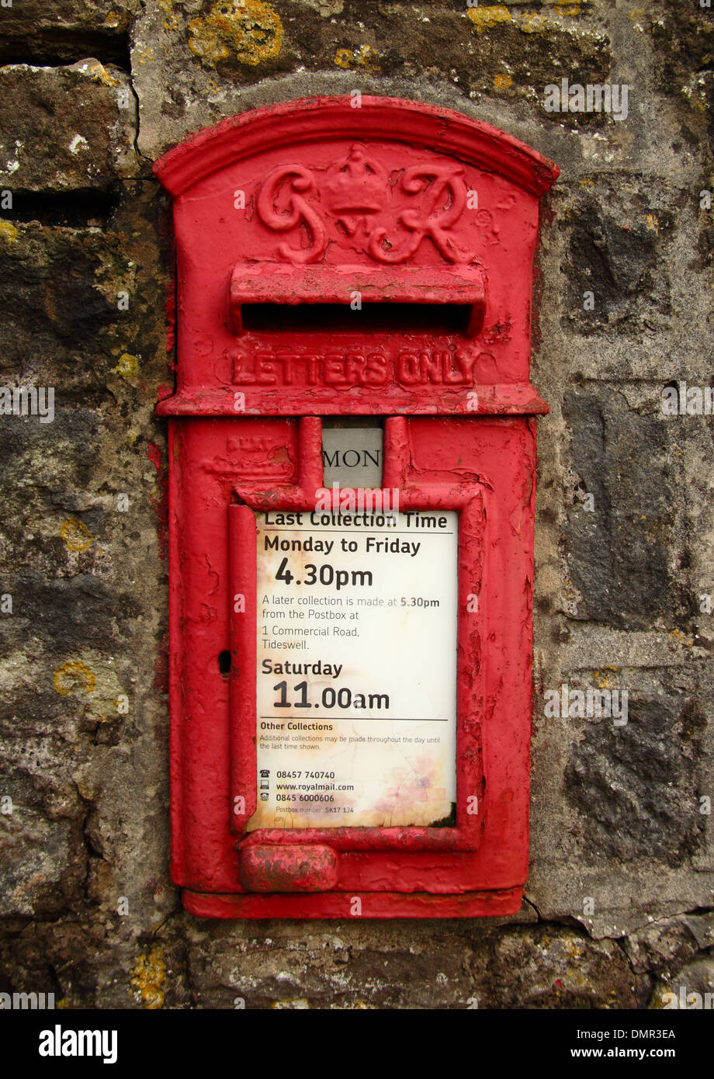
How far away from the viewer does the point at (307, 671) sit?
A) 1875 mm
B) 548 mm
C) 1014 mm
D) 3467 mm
B
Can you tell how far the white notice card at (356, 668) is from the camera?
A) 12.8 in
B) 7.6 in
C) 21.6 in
C
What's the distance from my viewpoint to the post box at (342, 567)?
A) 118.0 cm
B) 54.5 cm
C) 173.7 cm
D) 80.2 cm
B
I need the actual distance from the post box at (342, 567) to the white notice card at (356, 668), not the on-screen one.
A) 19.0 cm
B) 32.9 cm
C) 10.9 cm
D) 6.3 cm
D
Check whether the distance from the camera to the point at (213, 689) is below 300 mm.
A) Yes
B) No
B
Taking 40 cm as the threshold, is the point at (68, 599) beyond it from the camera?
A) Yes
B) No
A
